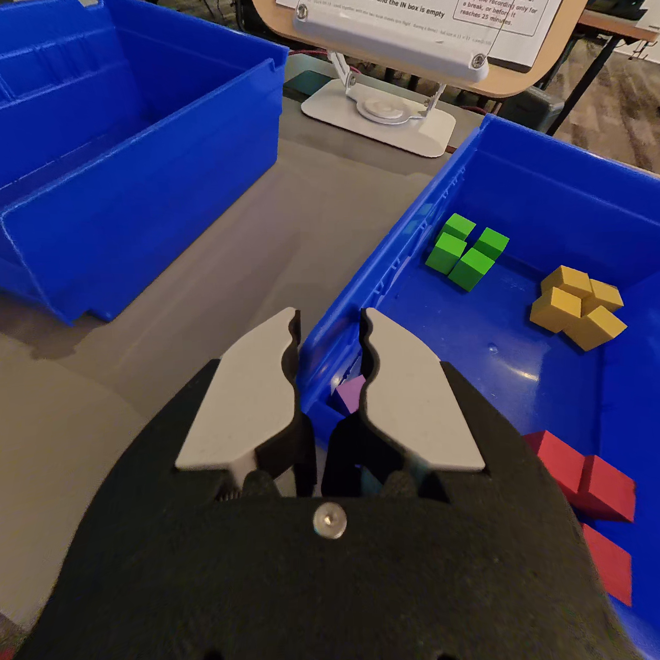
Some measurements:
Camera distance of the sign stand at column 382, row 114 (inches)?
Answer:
Roughly 16.5 in from the viewpoint.
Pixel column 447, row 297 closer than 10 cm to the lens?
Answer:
no
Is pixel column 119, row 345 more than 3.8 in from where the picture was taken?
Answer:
yes
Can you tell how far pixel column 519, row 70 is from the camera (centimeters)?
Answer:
It's 28.8 cm away.
